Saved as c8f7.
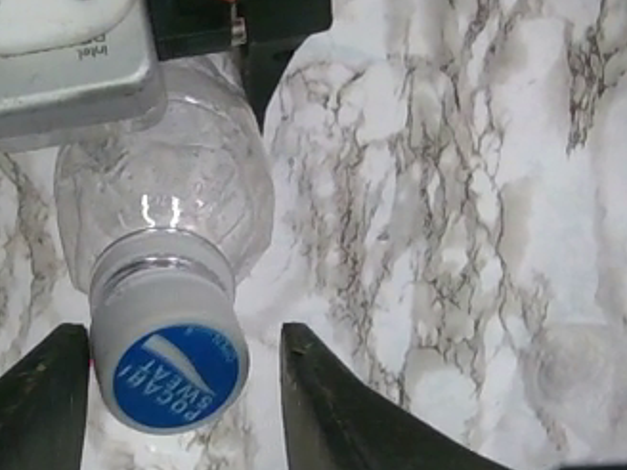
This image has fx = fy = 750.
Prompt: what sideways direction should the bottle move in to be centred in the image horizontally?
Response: Right

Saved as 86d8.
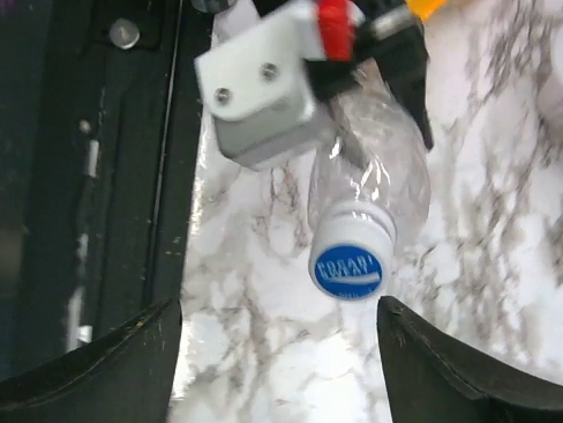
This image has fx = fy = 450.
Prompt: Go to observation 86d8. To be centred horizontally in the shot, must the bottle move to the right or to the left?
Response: Left

